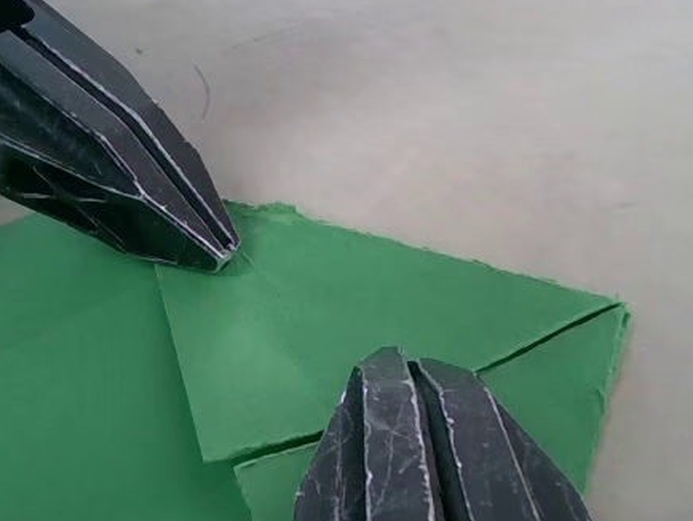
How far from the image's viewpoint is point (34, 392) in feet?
0.37

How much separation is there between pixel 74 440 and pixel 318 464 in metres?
0.06

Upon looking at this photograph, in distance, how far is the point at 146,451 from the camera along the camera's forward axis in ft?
0.34

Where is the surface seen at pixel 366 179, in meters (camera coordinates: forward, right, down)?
(0.142, 0.005, -0.018)

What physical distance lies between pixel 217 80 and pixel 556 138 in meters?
0.09

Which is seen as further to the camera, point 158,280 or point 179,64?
point 179,64

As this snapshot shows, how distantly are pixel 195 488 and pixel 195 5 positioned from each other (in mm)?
147

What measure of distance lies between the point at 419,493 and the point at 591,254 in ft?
0.26

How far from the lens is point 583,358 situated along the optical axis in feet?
0.35

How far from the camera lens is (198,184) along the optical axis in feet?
0.39

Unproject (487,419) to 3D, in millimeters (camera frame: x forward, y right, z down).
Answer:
(71, 16, 18)

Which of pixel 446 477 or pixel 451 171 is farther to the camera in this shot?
pixel 451 171

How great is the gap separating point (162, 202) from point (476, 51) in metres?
0.10

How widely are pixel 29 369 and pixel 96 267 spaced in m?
0.03

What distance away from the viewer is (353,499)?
0.203 ft

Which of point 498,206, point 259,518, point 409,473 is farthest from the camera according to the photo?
point 498,206

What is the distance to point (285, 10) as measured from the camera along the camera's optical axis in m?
0.19

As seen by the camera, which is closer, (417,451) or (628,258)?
(417,451)

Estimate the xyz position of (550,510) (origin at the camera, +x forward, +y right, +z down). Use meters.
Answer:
(0.061, 0.020, 0.025)

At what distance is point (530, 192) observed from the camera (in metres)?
0.14

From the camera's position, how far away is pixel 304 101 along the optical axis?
0.16m

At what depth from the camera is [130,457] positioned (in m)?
0.10

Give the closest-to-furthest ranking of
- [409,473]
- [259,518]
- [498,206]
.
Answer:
[409,473], [259,518], [498,206]
